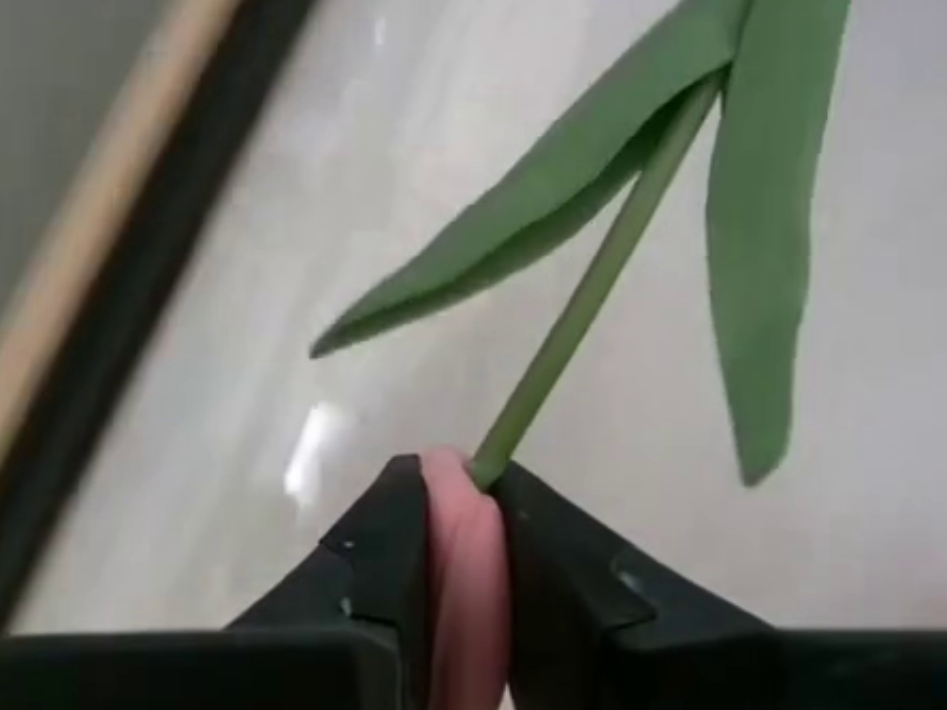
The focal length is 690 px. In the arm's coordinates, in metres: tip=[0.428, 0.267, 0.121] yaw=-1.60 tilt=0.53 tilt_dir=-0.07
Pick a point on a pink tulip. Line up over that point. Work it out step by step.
Pink tulip: at (455, 602)
Spot straight below the gripper: (457, 493)
Gap right in the image ≈ -0.003 m
Gap up in the image ≈ -0.013 m
Image right, in the arm's axes = (cos(yaw), sin(yaw)) = (cos(-1.60), sin(-1.60)) = (-0.029, -1.000)
Image up, in the arm's axes = (-sin(yaw), cos(yaw)) = (1.000, -0.029)
Move = gap right · image right + gap up · image up = -0.003 · (-0.029, -1.000) + (-0.013) · (1.000, -0.029) = (-0.013, 0.003) m
Goal = tip + move = (0.428, 0.267) + (-0.013, 0.003) = (0.415, 0.270) m
Distance to move = √((-0.013)² + 0.003²) = 0.013 m
Lined up already (within 0.02 m)? 0.013 < 0.02, so yes
